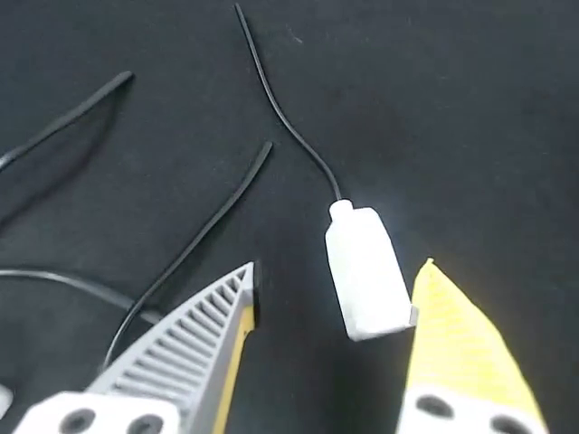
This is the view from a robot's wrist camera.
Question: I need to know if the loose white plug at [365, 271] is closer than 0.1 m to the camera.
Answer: Nope.

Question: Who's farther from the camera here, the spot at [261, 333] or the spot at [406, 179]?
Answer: It's the spot at [406, 179].

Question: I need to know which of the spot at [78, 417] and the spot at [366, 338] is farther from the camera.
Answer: The spot at [366, 338] is further.

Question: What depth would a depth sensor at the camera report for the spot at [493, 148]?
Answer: It's about 0.216 m away.

